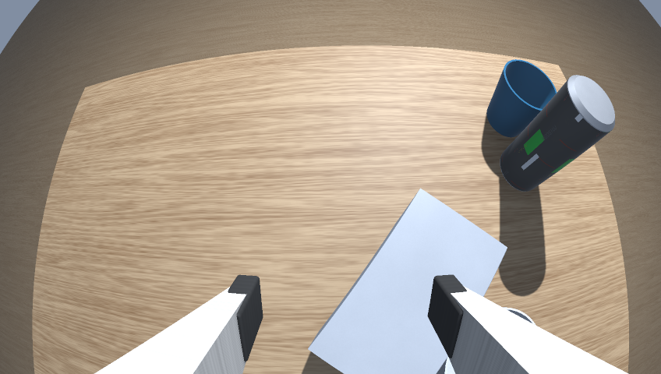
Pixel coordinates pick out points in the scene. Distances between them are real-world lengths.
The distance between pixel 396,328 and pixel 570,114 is 193 mm.
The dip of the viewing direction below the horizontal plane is 69 degrees.
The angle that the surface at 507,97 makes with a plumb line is 7 degrees.
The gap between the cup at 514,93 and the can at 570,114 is 6 mm.
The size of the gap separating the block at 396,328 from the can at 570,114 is 103 mm.
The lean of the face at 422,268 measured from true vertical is 90 degrees.
